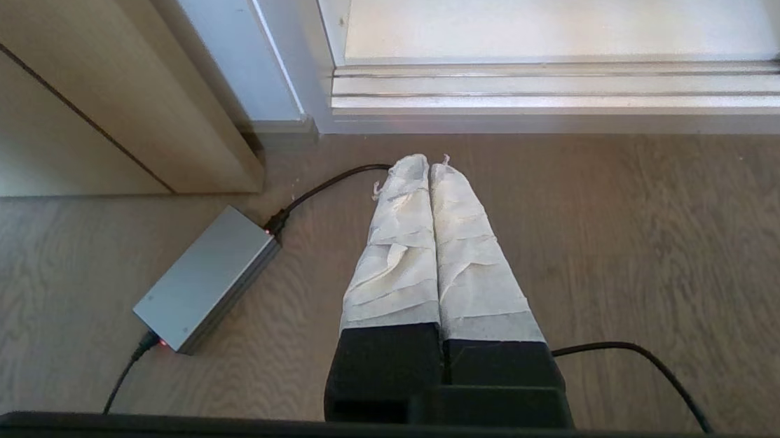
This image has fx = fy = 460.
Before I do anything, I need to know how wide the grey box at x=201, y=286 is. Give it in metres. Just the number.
0.108
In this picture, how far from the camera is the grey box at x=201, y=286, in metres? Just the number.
0.671
